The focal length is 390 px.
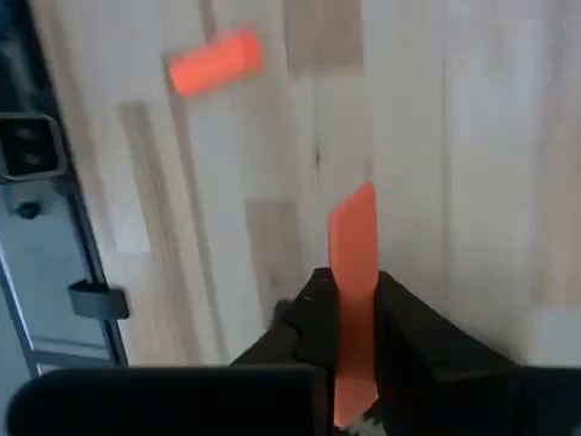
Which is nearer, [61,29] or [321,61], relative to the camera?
[321,61]

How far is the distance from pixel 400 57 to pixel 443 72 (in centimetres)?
2.5

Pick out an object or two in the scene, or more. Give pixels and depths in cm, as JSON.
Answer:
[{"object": "short orange stick", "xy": [350, 242], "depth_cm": 9.4}]

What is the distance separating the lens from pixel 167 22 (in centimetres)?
25.5

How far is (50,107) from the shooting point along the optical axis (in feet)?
0.987

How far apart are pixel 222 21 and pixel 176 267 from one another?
0.177 m

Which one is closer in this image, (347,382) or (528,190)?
(347,382)

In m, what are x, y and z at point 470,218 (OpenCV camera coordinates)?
(0.104, 0.000, 0.220)

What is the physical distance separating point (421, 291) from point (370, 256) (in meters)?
0.165

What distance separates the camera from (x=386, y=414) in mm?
79

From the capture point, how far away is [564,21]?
0.589 feet

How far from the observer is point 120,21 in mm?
267

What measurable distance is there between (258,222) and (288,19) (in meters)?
0.127

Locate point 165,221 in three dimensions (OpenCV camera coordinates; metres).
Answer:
(-0.093, 0.002, 0.299)

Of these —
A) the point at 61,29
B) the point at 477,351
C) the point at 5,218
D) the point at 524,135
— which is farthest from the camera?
the point at 5,218

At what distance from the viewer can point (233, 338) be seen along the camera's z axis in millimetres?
306

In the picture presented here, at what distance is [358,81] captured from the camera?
0.729ft

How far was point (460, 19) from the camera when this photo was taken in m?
0.196
